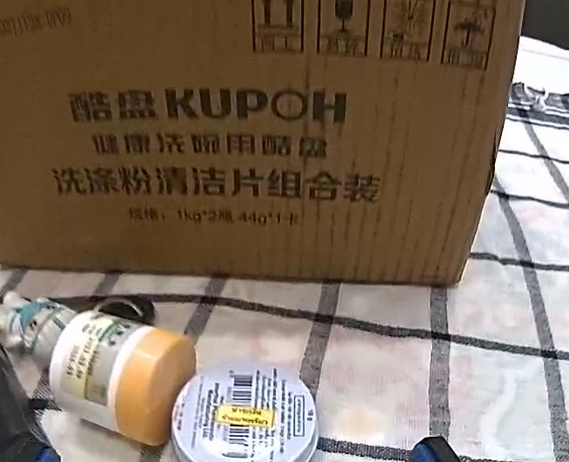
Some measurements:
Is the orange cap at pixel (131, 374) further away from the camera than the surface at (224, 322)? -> no
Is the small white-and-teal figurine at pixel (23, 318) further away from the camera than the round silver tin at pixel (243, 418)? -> yes
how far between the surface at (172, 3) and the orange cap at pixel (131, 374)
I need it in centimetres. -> 12
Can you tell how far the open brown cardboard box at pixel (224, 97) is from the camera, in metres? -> 0.19
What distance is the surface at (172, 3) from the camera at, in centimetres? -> 17
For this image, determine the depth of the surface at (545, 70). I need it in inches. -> 20
